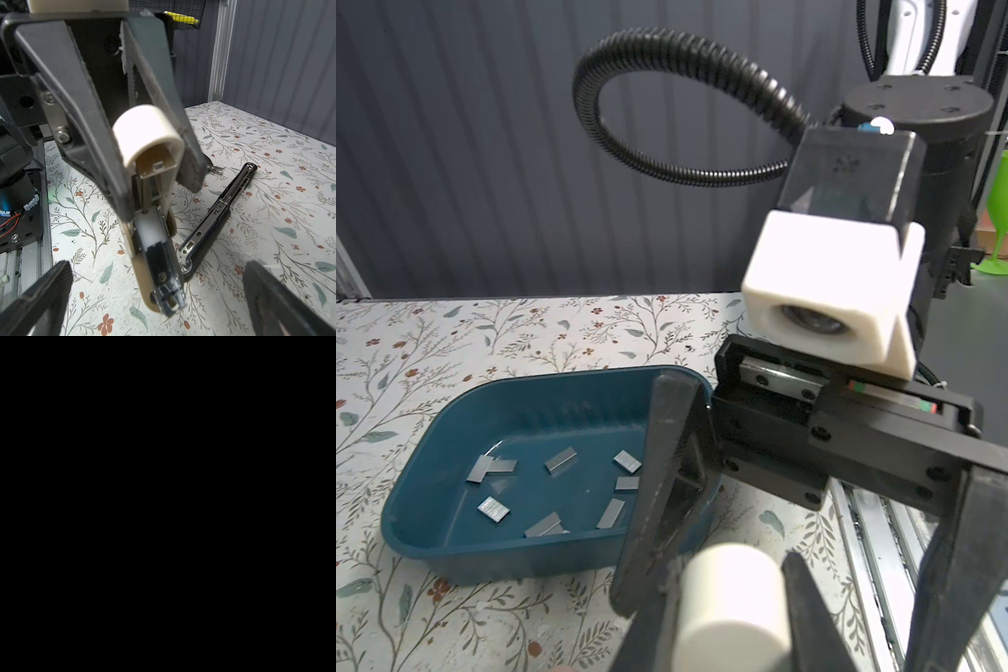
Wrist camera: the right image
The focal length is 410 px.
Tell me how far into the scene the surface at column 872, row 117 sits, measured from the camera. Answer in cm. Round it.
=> about 15 centimetres
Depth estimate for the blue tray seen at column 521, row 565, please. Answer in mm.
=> about 311 millimetres
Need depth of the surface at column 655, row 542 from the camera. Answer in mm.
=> about 160 millimetres
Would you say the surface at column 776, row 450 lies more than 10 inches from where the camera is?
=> no
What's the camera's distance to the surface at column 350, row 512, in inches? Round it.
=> about 16 inches
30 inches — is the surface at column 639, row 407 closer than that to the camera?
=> yes
